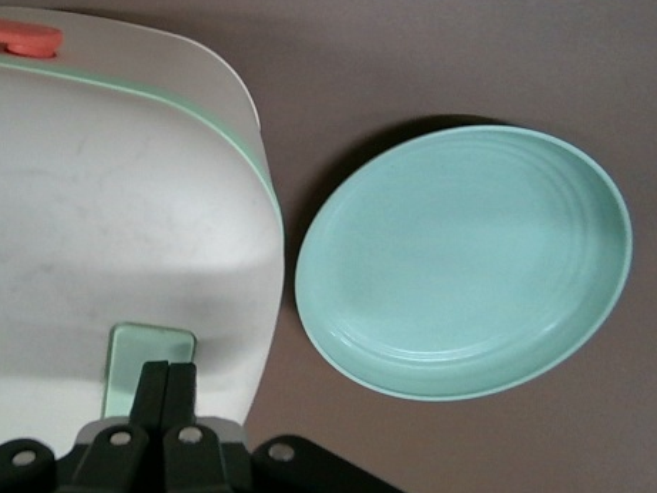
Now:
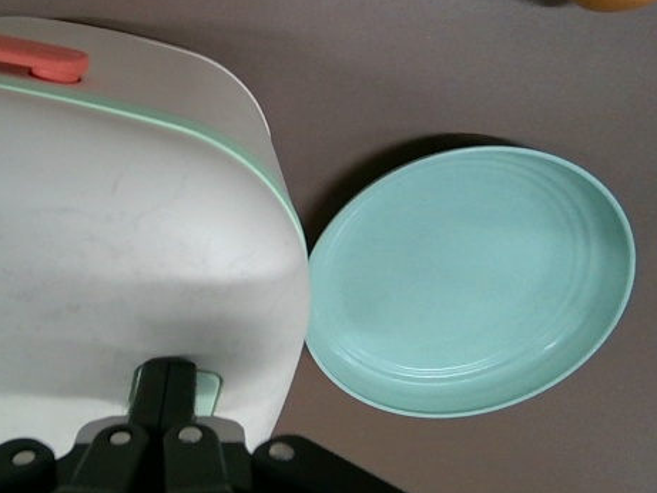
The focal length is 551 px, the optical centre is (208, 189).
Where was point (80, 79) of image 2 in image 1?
[55, 54]
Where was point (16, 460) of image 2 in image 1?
on the gripper
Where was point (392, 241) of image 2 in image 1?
[387, 224]
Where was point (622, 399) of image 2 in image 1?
[625, 383]
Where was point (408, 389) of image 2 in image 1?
[407, 373]
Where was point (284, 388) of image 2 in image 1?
[262, 355]
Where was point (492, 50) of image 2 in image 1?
[482, 30]
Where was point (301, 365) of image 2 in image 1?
[300, 350]
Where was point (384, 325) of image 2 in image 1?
[381, 309]
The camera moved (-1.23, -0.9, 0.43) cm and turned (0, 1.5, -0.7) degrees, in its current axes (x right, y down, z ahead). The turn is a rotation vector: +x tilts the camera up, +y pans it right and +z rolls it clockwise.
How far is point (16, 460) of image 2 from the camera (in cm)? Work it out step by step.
In image 1: it moves with the camera, so can't triangulate
Depth by eye: about 10.1 cm
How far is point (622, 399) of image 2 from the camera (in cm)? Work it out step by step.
In image 1: (625, 383)
Lens distortion: small
With the camera's turn undone = (625, 383) rotated by (0, -1.5, 0.7) degrees = (600, 384)
Shift in x = 600 - 622 = -22 px
Pixels from centre = 600 - 208 = 392 px
Depth = (focal length * move right - pixels from centre * move ahead) / shift = (551 * (-1.23) - 392 * 0.43) / (-22) = (-677.73 - 168.56) / (-22) = -846.29 / (-22) = 38.5 cm
